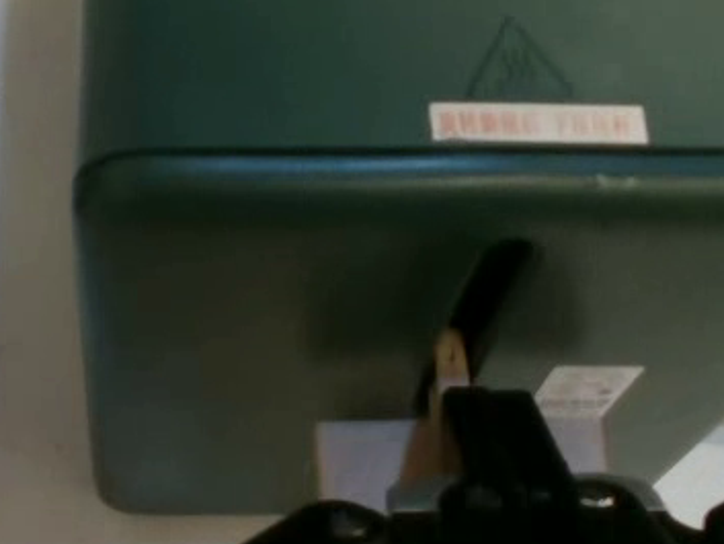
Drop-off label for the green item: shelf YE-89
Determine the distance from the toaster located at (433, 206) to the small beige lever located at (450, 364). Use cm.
About 4.2 cm
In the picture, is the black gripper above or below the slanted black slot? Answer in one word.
Below
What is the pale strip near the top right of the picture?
It is a white sticker with red printing on it.
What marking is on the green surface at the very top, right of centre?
A triangle with wavy lines inside
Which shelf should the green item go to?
Shelf YE-89
